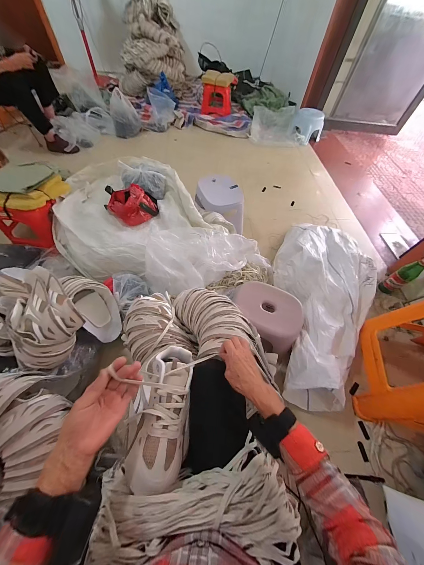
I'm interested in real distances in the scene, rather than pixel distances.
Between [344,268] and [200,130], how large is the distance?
200.3 centimetres

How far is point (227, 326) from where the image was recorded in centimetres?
54.0

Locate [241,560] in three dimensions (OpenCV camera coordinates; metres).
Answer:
(0.042, 0.396, 0.289)

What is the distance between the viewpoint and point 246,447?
0.386m

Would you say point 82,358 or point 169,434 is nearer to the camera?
point 169,434

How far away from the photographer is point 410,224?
4.899ft

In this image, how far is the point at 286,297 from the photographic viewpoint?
78.5 cm

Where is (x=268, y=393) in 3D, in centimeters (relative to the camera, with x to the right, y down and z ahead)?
(10.4, 20.3, 37.2)

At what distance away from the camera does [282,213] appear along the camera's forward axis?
1387 millimetres

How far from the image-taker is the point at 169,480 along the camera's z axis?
0.348m

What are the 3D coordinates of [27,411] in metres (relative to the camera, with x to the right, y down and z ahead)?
(-0.478, 0.334, 0.526)

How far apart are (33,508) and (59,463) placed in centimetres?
4.6

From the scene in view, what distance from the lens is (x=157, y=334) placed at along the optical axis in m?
0.586

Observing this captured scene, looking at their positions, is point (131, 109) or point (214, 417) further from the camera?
point (131, 109)

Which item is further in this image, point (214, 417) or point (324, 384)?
point (214, 417)

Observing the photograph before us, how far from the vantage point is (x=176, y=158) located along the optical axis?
2.008m

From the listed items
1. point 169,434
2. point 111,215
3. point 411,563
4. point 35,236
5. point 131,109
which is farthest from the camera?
point 131,109

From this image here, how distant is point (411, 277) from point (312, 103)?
2.108 meters

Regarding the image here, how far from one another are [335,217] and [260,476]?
1540 millimetres

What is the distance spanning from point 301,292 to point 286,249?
26.4 centimetres

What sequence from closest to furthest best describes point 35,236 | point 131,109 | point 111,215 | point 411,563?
point 411,563
point 111,215
point 35,236
point 131,109

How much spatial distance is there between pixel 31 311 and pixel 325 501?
2.584 ft

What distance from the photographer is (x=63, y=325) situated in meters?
0.612
